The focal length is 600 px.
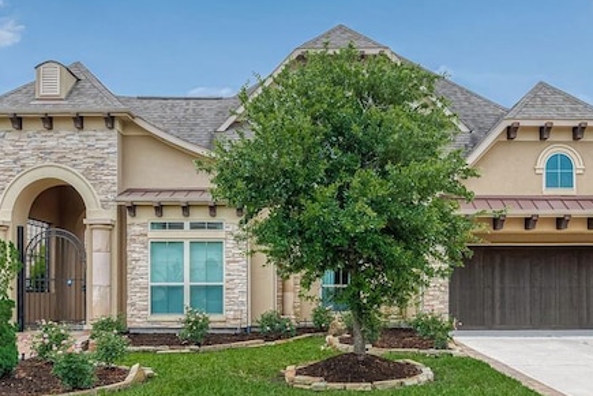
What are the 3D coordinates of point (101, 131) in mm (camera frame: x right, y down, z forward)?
(-4951, -1668, 15667)

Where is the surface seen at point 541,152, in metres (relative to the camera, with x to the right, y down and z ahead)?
(6.45, -1.20, 15.58)

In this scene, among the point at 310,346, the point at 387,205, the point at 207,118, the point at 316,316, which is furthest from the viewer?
the point at 207,118

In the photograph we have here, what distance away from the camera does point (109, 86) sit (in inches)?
716

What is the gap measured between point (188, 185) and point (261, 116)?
802 cm

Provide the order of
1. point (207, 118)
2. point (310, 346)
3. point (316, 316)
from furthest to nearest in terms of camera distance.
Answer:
1. point (207, 118)
2. point (316, 316)
3. point (310, 346)

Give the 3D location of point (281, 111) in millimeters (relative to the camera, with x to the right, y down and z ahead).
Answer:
(-206, -1214, 8559)

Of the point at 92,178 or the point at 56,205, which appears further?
the point at 56,205

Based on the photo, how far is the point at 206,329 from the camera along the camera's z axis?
508 inches

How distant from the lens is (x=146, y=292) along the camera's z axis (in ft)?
49.8

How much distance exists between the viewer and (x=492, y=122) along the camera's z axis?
17895 millimetres

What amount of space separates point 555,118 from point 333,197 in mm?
9546

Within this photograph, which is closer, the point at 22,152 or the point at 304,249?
the point at 304,249

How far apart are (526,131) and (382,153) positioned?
845 centimetres

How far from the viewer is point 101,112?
50.2 feet

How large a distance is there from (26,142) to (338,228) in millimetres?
11006

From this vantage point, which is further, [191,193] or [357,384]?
[191,193]

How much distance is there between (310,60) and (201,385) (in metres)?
5.08

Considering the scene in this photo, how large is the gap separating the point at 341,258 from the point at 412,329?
6312 millimetres

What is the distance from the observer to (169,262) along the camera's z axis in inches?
602

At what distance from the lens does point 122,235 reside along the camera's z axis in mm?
15844

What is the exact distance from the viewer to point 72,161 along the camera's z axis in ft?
51.3

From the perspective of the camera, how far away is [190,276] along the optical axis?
49.9 ft
